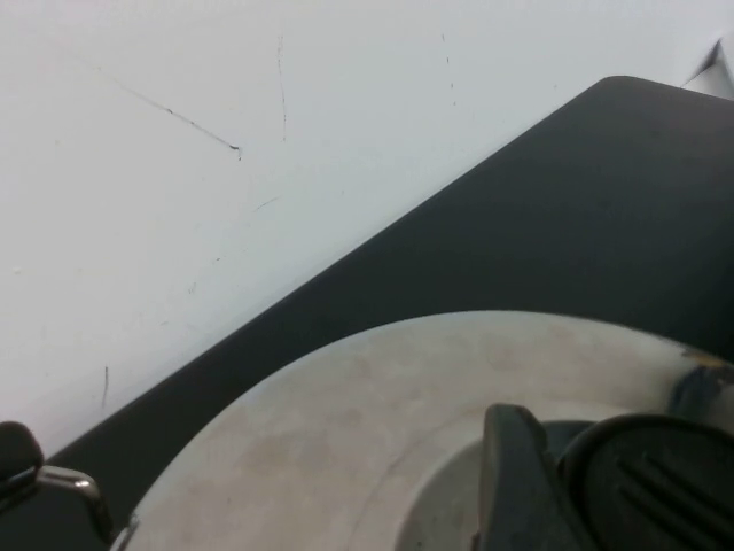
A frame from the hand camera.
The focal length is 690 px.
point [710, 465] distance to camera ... 0.115 m
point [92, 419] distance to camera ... 0.418 m
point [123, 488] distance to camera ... 0.369 m
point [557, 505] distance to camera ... 0.080 m
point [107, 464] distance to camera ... 0.387 m
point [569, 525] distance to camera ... 0.076 m
